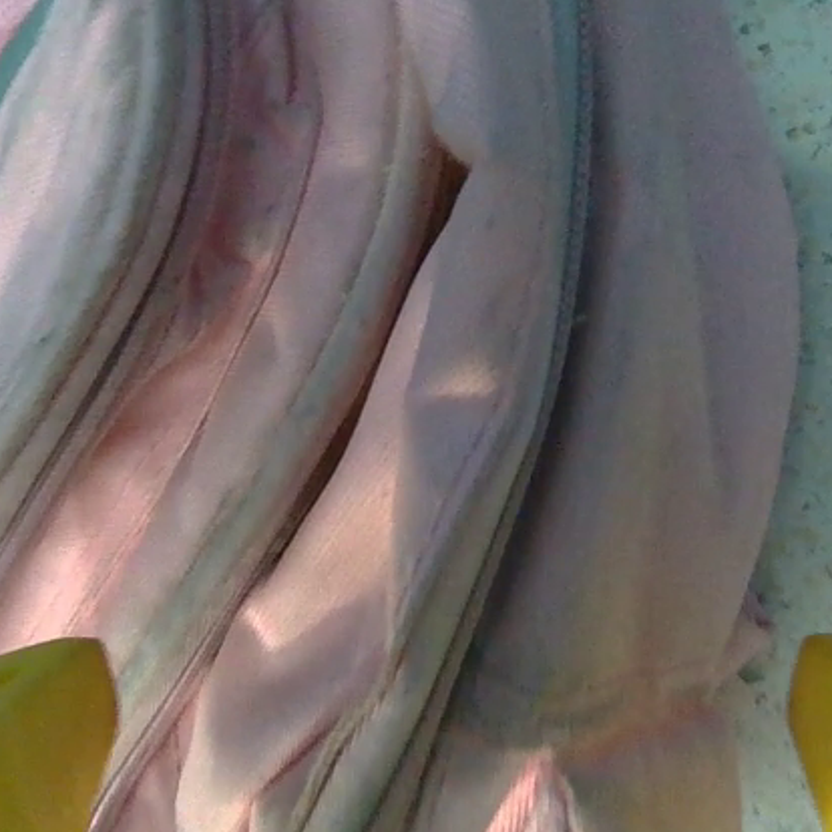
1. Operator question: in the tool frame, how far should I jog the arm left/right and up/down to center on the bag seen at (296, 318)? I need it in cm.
left by 2.0, then up by 3.4
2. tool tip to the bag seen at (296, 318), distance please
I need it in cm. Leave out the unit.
4.9
